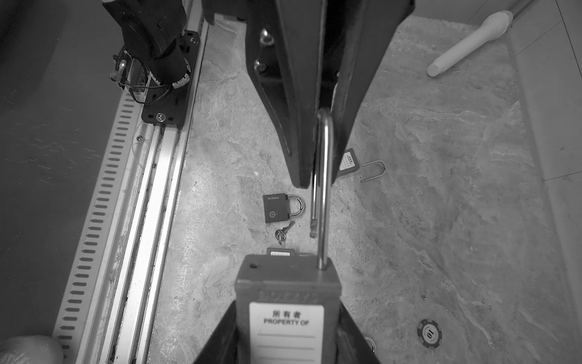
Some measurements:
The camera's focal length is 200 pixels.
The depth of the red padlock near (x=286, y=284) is 2.8 inches.
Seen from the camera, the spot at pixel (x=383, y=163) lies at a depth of 15.5 inches.
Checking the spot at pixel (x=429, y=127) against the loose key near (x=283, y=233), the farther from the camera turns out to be the spot at pixel (x=429, y=127).
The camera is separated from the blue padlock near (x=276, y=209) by 13.5 inches.
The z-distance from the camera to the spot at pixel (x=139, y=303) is 12.2 inches.
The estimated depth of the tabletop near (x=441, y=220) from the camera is 15.0 inches.
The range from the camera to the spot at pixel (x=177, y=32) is 12.2 inches.
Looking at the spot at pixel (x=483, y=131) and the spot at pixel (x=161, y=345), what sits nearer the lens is the spot at pixel (x=161, y=345).
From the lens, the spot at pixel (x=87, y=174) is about 13.5 inches away.
